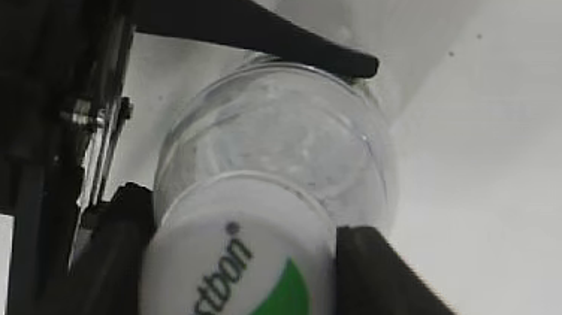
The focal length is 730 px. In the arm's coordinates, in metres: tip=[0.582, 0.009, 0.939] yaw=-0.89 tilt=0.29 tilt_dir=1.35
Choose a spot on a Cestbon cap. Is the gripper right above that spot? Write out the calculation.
Cestbon cap: at (235, 302)
Where the gripper would land: (240, 282)
Error right in the picture ~ 0.001 m
Error up in the picture ~ 0.002 m
Picture right, in the arm's axes = (cos(yaw), sin(yaw)) = (cos(-0.89), sin(-0.89)) = (0.629, -0.777)
Picture up, in the arm's axes = (-sin(yaw), cos(yaw)) = (0.777, 0.629)
Move = error right * picture right + error up * picture up = 0.001 * (0.629, -0.777) + 0.002 * (0.777, 0.629) = (0.002, 0.000) m
Goal = tip + move = (0.582, 0.009) + (0.002, 0.000) = (0.584, 0.009) m
Length of the move = sqrt(0.002**2 + 0.000**2) = 0.002 m
Lined up (within 0.02 m)? 0.002 < 0.02, so yes
